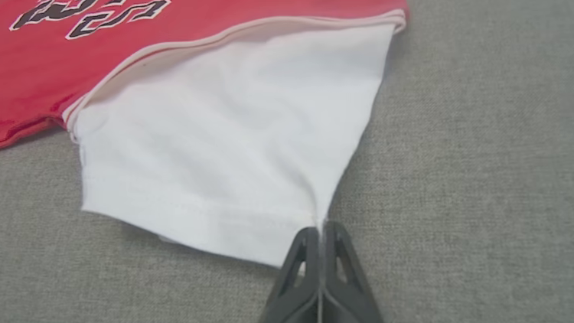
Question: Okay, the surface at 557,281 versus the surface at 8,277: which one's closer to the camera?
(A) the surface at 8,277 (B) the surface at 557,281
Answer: (B)

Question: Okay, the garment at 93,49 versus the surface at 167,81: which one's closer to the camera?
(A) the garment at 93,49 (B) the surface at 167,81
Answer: (B)

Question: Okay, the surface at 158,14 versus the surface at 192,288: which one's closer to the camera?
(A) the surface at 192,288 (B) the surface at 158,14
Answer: (A)

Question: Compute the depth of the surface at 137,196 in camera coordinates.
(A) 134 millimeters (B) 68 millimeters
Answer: (A)

